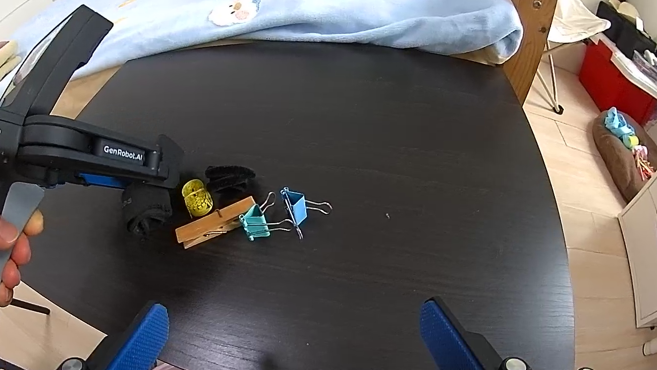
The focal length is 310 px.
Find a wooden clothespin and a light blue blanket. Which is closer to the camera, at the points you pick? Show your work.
Wooden clothespin: at (221, 221), depth ~ 20.6 cm
Light blue blanket: at (447, 11), depth ~ 29.0 cm
Depths: 20.6 < 29.0
Closer: wooden clothespin
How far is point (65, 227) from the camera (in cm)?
24.2
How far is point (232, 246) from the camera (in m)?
0.21
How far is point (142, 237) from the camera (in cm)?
22.2
